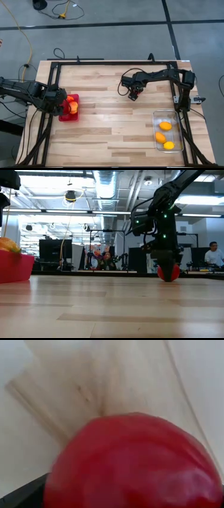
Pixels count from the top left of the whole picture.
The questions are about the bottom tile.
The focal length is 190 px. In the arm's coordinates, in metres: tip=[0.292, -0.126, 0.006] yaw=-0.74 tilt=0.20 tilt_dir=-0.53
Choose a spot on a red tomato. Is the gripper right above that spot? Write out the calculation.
Red tomato: pixel (131, 485)
Going straight down, the gripper lands at: (120, 482)
Gap right in the image ≈ -0.008 m (as if seen from straight overhead; perspective puts the point's pixel right of the landing spot)
Gap up in the image ≈ 0.019 m
Image right, in the arm's axes = (cos(yaw), sin(yaw)) = (cos(-0.74), sin(-0.74)) = (0.738, -0.674)
Image up, in the arm's axes = (-sin(yaw), cos(yaw)) = (0.674, 0.738)
Move = gap right * image right + gap up * image up = -0.008 * (0.738, -0.674) + 0.019 * (0.674, 0.738) = (0.007, 0.019) m
New position = tip + move = (0.292, -0.126) + (0.007, 0.019) = (0.299, -0.107) m
Length of the move = sqrt(0.007^2 + 0.019^2) = 0.02025 m
Lined up (within 0.02 m)? 0.02025 >= 0.02, so no
